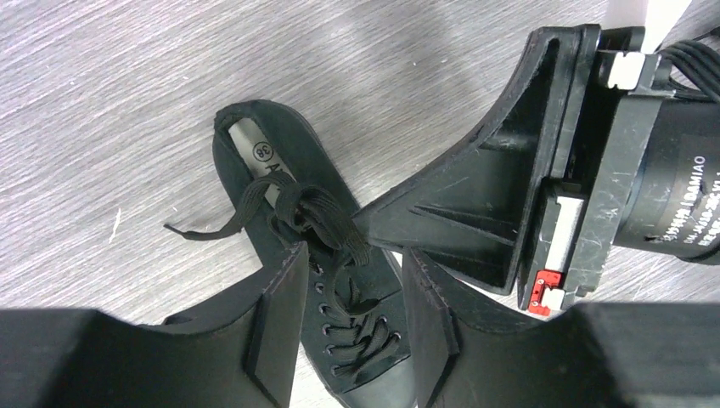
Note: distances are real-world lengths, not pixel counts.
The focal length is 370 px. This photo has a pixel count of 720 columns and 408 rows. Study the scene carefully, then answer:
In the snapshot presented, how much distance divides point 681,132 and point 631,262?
0.250 meters

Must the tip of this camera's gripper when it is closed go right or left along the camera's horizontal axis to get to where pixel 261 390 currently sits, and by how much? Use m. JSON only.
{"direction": "left", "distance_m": 0.017}

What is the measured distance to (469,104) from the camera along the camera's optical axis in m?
0.267

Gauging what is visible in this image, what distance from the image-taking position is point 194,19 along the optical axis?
231mm

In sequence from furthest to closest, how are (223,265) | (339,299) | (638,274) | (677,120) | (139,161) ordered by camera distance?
1. (638,274)
2. (223,265)
3. (139,161)
4. (339,299)
5. (677,120)

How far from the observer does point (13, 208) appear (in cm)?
24.1

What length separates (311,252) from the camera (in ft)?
0.704

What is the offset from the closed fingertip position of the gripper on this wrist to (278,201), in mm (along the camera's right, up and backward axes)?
(-41, 20, -51)

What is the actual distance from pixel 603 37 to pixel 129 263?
0.297m

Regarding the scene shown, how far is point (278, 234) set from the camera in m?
0.214

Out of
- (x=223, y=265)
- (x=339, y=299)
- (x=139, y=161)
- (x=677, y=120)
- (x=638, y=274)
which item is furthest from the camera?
(x=638, y=274)

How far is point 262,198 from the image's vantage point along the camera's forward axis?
20.7cm

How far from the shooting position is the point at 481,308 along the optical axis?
7.9 cm

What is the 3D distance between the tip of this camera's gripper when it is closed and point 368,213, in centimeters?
3.3

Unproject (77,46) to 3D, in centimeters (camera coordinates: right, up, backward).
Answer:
(-17.6, 9.9, -22.6)

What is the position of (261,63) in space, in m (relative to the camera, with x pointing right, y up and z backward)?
(-0.065, 0.094, -0.242)

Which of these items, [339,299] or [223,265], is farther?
[223,265]

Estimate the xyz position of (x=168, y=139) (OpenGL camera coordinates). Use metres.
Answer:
(-0.128, 0.044, -0.245)

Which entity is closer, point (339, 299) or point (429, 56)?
point (339, 299)

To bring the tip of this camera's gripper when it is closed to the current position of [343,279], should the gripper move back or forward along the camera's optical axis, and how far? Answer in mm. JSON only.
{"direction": "forward", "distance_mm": 75}

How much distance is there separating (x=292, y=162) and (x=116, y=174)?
5.30 inches

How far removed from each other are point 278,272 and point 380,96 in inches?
7.21

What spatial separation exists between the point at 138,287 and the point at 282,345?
0.220 metres

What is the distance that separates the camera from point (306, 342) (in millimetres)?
248

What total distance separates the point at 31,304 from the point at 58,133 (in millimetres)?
124

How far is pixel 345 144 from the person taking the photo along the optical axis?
0.261m

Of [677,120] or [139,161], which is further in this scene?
[139,161]
